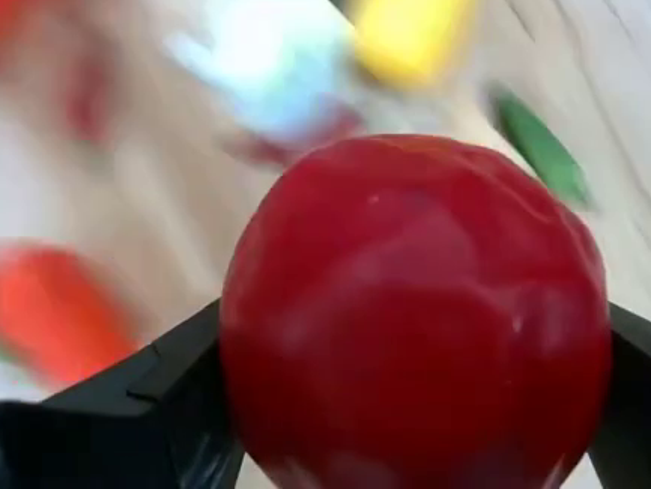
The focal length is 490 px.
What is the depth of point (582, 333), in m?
0.068
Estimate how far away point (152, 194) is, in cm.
22.4
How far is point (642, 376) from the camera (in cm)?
7.3
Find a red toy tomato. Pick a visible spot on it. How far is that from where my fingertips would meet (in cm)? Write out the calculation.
Where the fingertips would meet: pixel (408, 305), depth: about 10.9 cm
Red toy tomato: pixel (417, 354), depth: about 6.3 cm
Ahead = object depth - fingertip depth = 6.3 - 10.9 = -4.6 cm
Right of the fingertips: about -0.3 cm
Down from the fingertips: about -0.2 cm
Total distance = sqrt(ahead^2 + right^2 + down^2) = sqrt((-4.6)^2 + (-0.3)^2 + (-0.2)^2) = 4.6 cm
